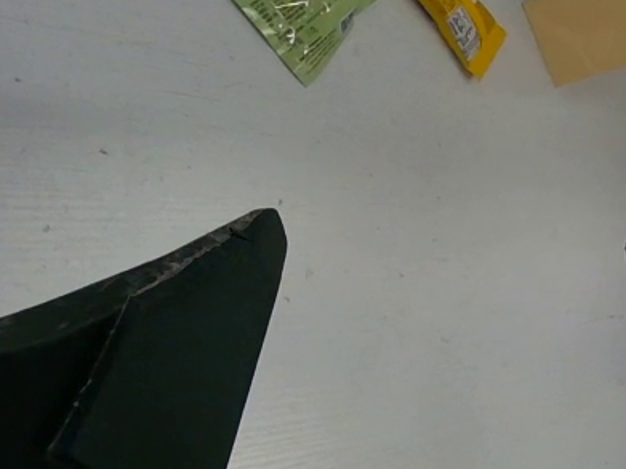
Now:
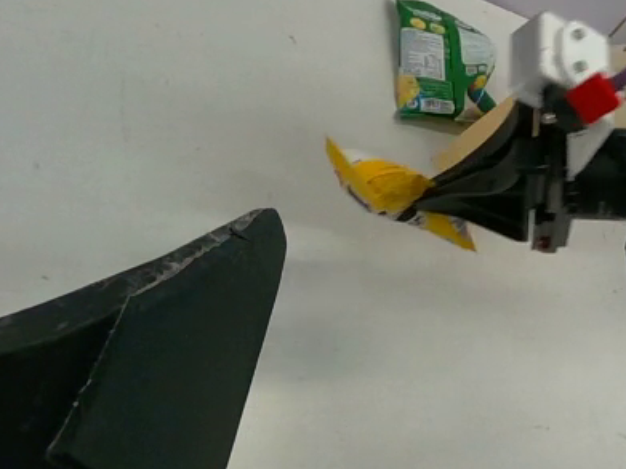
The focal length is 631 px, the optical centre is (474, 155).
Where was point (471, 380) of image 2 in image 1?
[557, 270]
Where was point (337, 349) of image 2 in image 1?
[433, 240]
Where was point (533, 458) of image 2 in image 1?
[608, 349]
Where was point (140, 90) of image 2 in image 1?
out of view
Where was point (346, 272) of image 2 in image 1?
[439, 149]
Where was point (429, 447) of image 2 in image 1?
[521, 344]
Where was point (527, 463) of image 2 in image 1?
[602, 354]
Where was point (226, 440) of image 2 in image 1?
on the gripper
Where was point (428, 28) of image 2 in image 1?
out of view
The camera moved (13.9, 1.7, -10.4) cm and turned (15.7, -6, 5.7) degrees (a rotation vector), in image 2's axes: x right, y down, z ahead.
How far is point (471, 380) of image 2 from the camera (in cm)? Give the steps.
In image 1: (557, 270)
Lens distortion: small
Without the rotation = (557, 270) rotated by (-15.7, 6, -5.7) degrees = (659, 454)
Shift in x = 659 − 471 = 188 px
Pixels from centre = 659 − 474 = 185 px
Depth = (focal length × move right − pixels from centre × move ahead) / shift = (631 × 13.9 − 185 × (-10.4)) / 188 = (8770.9 − (-1924)) / 188 = 10694.9 / 188 = 56.9 cm
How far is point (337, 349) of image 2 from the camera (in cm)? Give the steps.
In image 1: (433, 240)
Lens distortion: small
Without the rotation = (433, 240) rotated by (-15.7, 6, -5.7) degrees = (517, 428)
Shift in x = 517 − 337 = 180 px
Pixels from centre = 517 − 474 = 43 px
Depth = (focal length × move right − pixels from centre × move ahead) / shift = (631 × 13.9 − 43 × (-10.4)) / 180 = (8770.9 − (-447.2)) / 180 = 9218.1 / 180 = 51.2 cm
